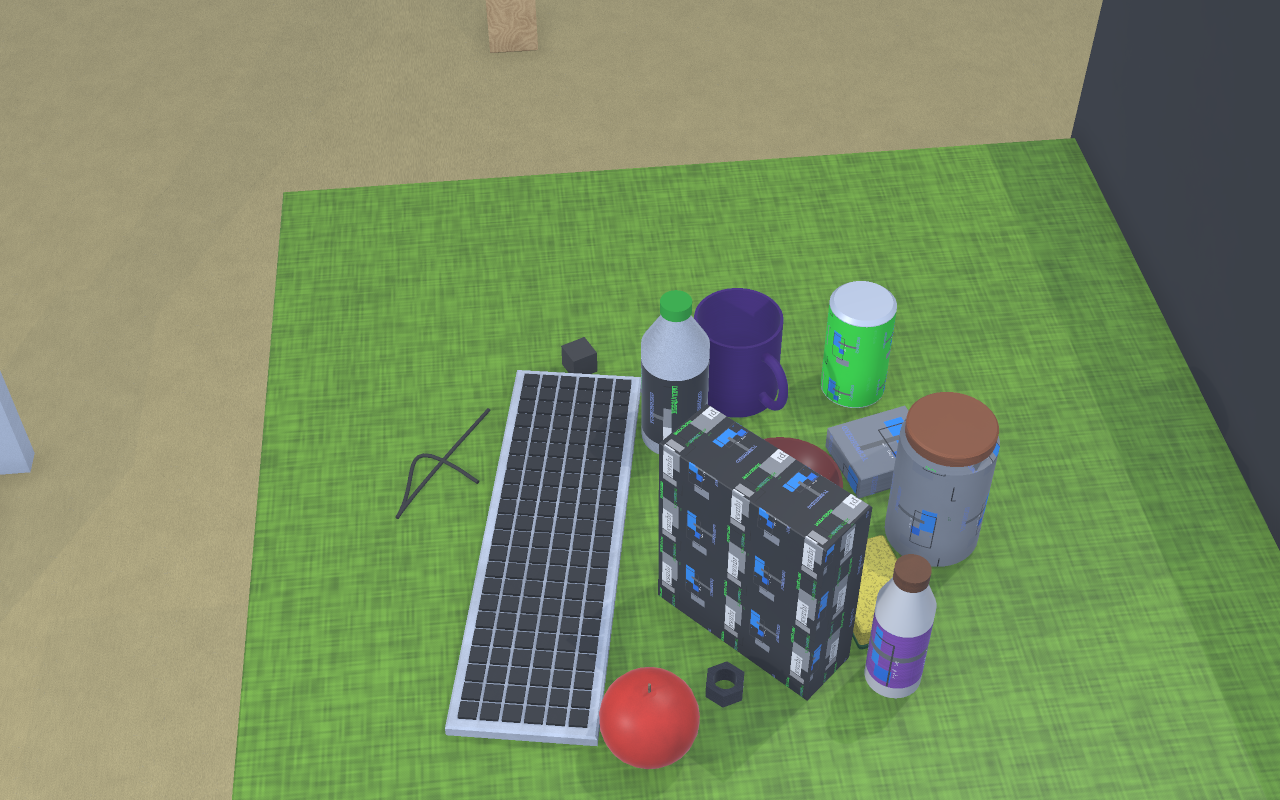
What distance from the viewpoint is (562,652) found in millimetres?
1382

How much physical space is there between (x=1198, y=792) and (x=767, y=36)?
259.2 cm

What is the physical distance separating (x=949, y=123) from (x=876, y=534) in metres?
2.062

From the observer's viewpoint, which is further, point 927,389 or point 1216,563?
point 927,389

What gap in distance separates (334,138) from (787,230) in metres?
1.782

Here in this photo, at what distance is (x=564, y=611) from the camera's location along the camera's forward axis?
141.3 centimetres

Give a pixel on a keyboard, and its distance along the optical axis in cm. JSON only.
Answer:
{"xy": [549, 563], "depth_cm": 145.2}

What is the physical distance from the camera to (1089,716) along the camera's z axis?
1.354m

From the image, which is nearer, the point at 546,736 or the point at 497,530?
the point at 546,736

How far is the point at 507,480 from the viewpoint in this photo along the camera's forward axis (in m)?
1.522

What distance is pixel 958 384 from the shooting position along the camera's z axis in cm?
163.4

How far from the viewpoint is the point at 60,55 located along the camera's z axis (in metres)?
3.573

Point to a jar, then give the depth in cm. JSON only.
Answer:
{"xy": [942, 477], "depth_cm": 137.2}

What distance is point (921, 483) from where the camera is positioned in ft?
4.560

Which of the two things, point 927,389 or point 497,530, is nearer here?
point 497,530

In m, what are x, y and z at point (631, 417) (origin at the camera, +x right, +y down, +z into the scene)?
(-0.009, 0.018, 1.584)

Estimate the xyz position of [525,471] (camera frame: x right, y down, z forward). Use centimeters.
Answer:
(-11.1, 7.0, 153.0)

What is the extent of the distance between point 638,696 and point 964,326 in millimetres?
632

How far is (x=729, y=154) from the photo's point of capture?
10.839 feet
